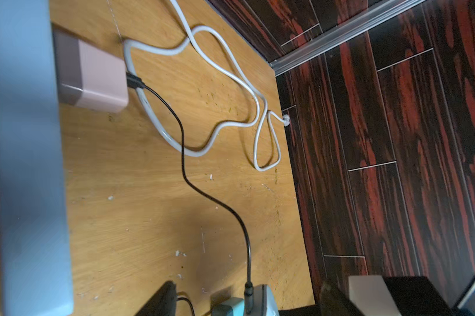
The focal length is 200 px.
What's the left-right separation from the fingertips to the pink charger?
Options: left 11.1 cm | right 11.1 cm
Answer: left 11.1 cm
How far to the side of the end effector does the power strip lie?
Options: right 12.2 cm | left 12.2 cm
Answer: left 12.2 cm
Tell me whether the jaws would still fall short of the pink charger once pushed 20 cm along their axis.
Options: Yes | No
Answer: No
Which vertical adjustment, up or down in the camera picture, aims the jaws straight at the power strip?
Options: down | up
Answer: up
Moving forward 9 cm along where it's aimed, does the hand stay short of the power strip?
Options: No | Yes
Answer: No
